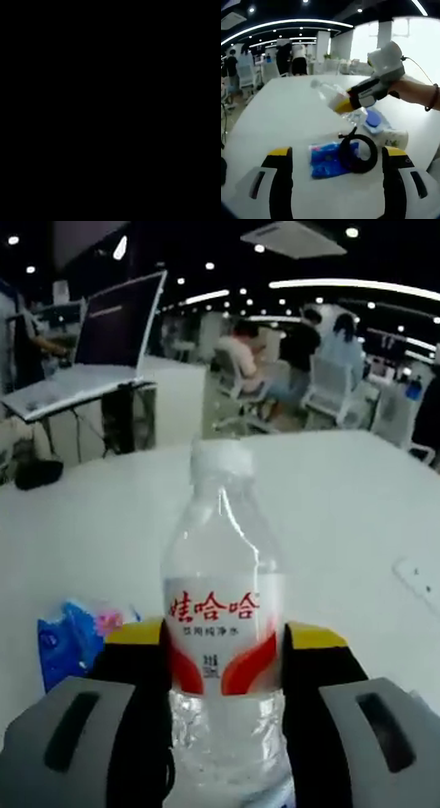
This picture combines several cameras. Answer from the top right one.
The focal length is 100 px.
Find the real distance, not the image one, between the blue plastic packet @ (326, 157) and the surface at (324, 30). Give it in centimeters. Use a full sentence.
From the blue plastic packet @ (326, 157) to the surface at (324, 30) it is 610 centimeters.
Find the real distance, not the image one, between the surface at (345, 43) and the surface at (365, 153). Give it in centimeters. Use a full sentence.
From the surface at (345, 43) to the surface at (365, 153) it is 537 centimeters.
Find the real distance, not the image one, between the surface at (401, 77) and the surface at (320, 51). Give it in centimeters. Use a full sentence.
From the surface at (401, 77) to the surface at (320, 51) it is 560 centimeters.
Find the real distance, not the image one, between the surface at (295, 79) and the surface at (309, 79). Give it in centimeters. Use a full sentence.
From the surface at (295, 79) to the surface at (309, 79) it is 13 centimeters.
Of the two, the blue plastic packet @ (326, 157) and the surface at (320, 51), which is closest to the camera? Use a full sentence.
Comparing the blue plastic packet @ (326, 157) and the surface at (320, 51), the smaller distance from the camera belongs to the blue plastic packet @ (326, 157).
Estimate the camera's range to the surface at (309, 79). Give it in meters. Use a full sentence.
Measured from the camera, the surface at (309, 79) is 0.90 meters away.
